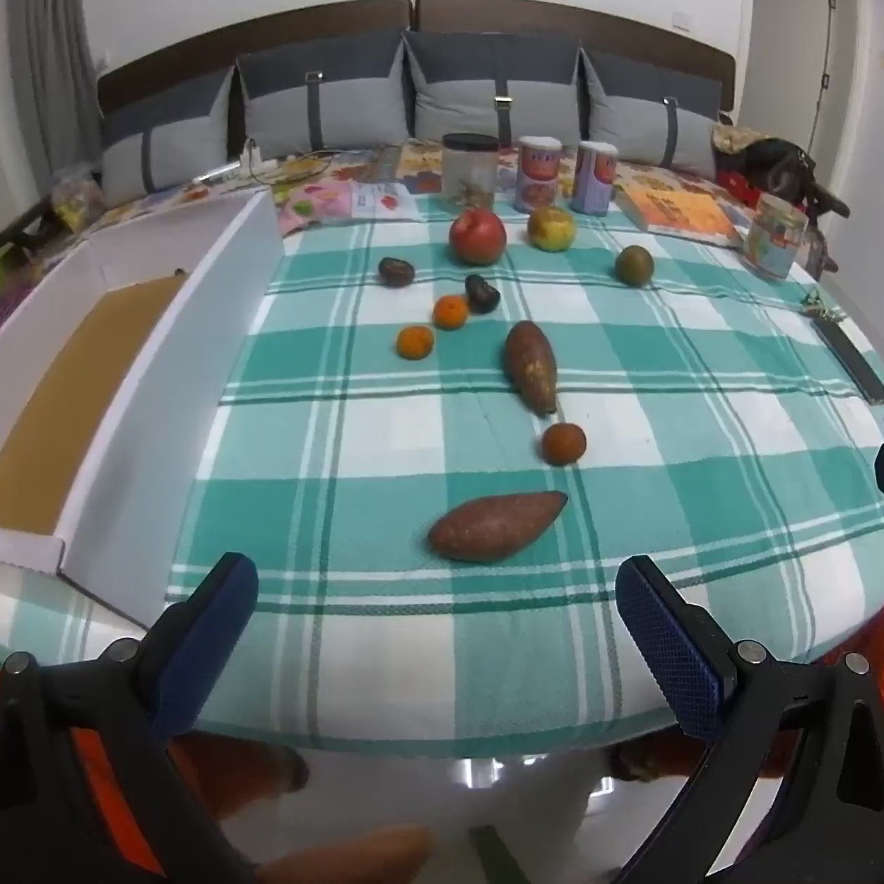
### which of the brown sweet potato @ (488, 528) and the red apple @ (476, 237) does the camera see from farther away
The farther one is the red apple.

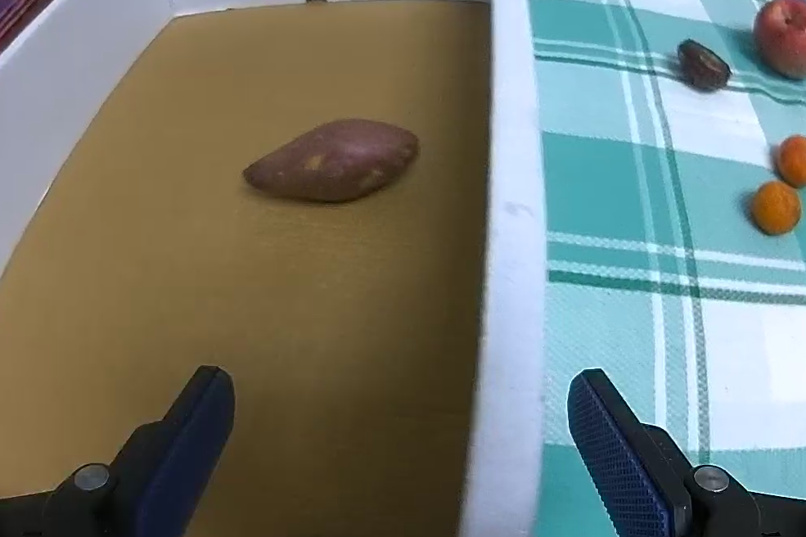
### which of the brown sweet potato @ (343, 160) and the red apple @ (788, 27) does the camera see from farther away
The farther one is the red apple.

